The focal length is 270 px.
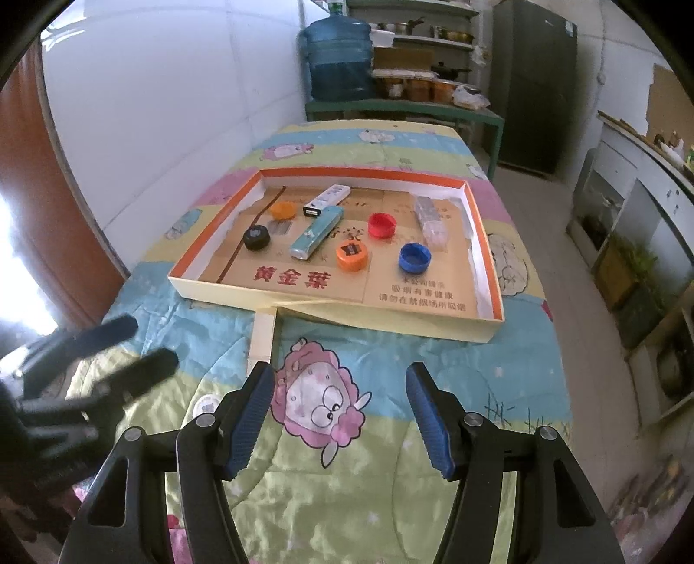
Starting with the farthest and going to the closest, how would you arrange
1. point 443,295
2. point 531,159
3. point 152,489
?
point 531,159
point 443,295
point 152,489

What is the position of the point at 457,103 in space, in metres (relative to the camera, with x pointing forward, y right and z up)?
(0.798, 0.464, 0.778)

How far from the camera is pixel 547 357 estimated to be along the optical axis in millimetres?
180

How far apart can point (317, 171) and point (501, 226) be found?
0.26 m

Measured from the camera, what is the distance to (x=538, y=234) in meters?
1.10

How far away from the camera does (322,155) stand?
45.6 centimetres

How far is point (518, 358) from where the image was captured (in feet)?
0.60

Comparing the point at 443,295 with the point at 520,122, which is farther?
the point at 520,122

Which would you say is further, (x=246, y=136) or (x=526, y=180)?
(x=526, y=180)

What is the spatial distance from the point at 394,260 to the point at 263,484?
22.2cm

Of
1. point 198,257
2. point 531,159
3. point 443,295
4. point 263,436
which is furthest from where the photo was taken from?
point 531,159

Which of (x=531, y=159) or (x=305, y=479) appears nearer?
(x=305, y=479)

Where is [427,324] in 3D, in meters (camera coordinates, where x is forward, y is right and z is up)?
(0.189, 0.063, -0.020)

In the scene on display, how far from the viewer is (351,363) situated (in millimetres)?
192

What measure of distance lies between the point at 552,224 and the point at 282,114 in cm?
148.3

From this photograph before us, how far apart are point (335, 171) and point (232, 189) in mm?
181

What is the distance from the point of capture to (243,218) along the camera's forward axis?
0.32 metres

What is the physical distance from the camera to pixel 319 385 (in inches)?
7.24

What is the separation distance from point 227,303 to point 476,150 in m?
2.36

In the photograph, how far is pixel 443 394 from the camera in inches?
3.54

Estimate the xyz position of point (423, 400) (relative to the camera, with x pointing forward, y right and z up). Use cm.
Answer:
(9.2, 3.1, -3.9)

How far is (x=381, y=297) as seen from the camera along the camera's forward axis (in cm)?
23.1

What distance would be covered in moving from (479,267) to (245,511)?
0.931ft
